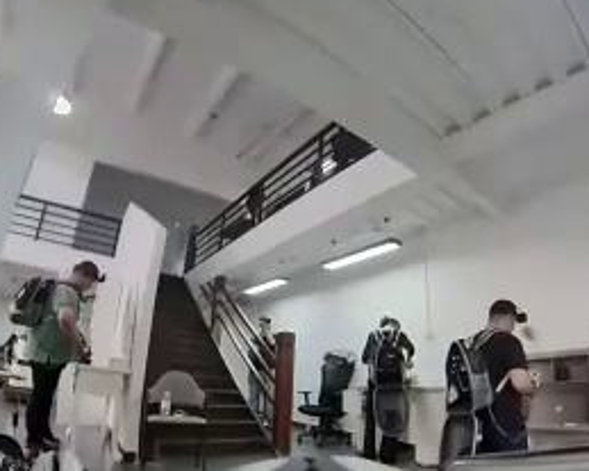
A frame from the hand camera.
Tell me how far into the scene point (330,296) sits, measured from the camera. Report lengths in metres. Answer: 4.56 metres.
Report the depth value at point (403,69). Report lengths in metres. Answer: 1.89 metres.
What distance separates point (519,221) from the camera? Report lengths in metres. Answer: 2.85 metres.
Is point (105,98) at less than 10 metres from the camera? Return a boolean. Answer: True
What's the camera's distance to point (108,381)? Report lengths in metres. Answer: 2.24 metres.
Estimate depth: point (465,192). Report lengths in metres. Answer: 2.65 metres.
